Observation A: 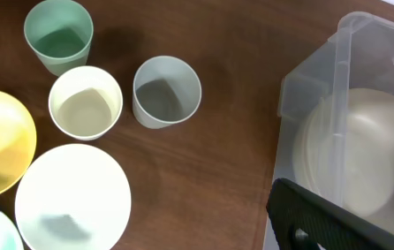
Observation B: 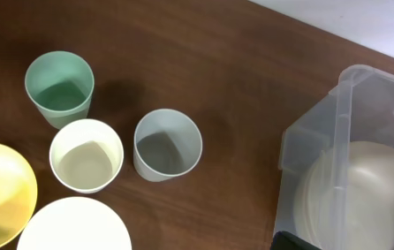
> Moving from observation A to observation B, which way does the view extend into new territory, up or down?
up
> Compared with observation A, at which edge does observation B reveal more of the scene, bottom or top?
top
